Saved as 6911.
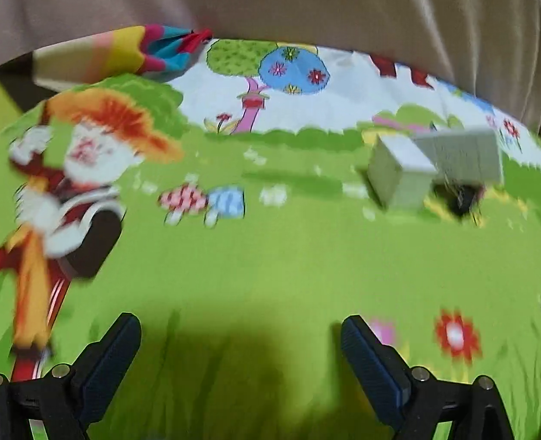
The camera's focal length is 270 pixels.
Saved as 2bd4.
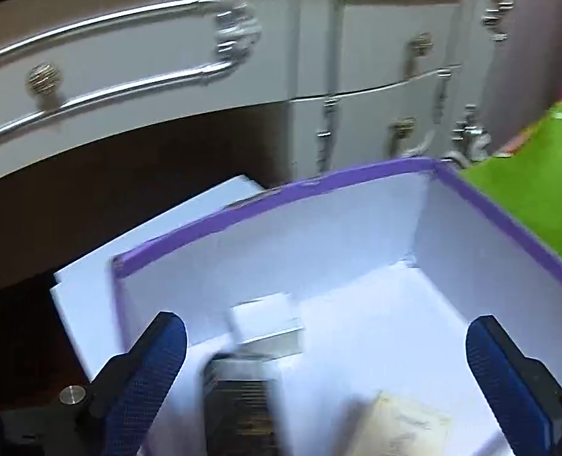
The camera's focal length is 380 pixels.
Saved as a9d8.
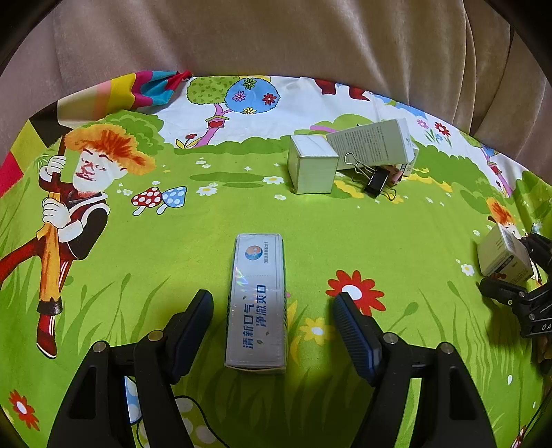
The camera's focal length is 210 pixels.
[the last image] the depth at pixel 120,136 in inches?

The camera is 8.0 inches from pixel 120,136.

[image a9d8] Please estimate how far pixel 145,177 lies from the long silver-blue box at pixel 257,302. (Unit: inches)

Somewhere around 7.7 inches.

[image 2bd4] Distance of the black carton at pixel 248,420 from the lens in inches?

Roughly 8.0 inches.

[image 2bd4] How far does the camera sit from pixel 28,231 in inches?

The camera is 28.4 inches from pixel 28,231.

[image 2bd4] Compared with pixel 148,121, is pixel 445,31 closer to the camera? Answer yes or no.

No

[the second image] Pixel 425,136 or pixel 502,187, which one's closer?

Pixel 502,187 is in front.

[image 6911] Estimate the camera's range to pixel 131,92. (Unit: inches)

It's about 8.8 inches away.

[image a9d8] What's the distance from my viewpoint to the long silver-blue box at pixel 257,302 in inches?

Estimated at 4.3 inches.

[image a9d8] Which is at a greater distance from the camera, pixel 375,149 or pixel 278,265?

Pixel 375,149, I'd say.

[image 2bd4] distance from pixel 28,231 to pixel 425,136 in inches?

Approximately 32.3 inches.

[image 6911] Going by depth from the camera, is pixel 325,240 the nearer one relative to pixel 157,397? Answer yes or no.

No

